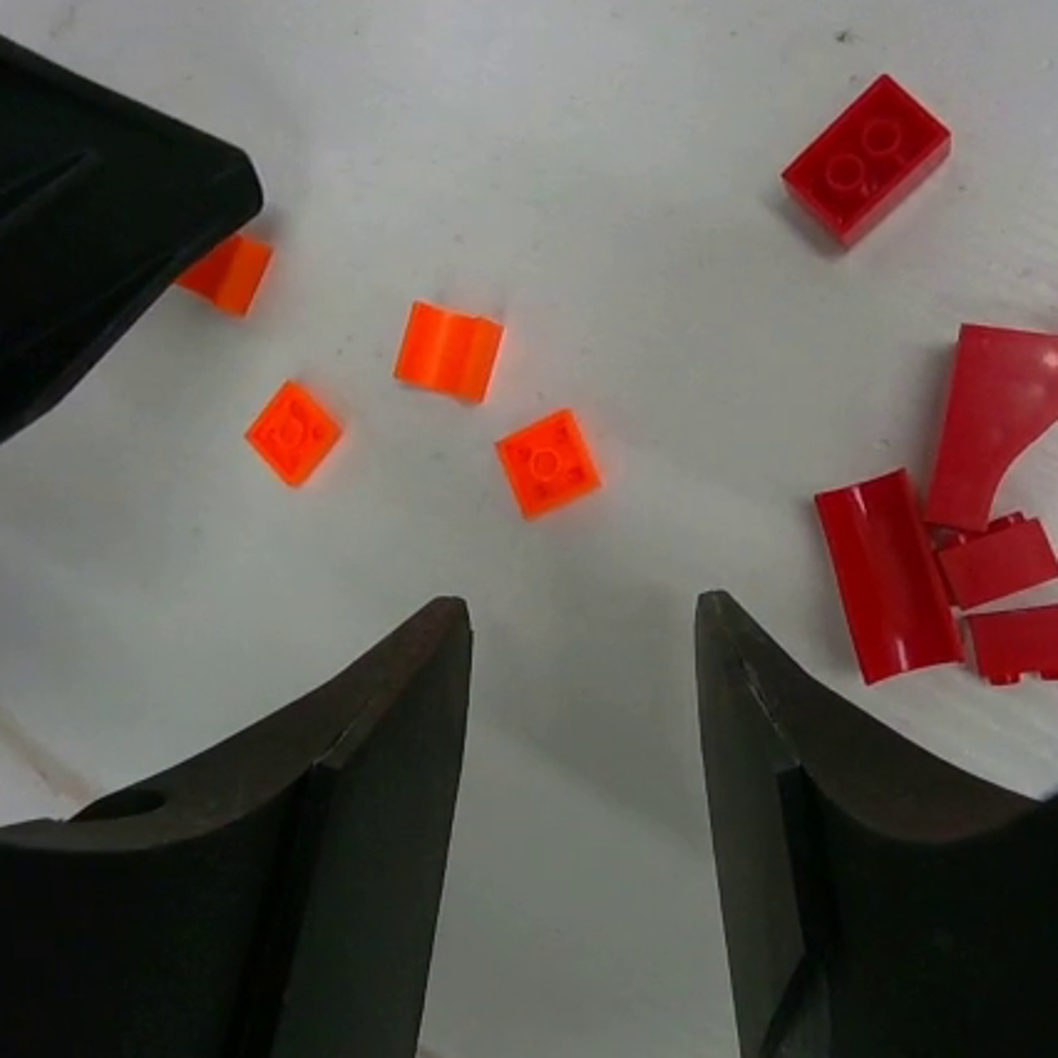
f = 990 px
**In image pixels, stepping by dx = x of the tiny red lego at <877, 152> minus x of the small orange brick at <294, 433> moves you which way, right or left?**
Right

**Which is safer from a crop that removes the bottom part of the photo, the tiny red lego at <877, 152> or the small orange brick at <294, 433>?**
The tiny red lego

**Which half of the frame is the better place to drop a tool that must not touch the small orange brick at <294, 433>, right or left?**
Right

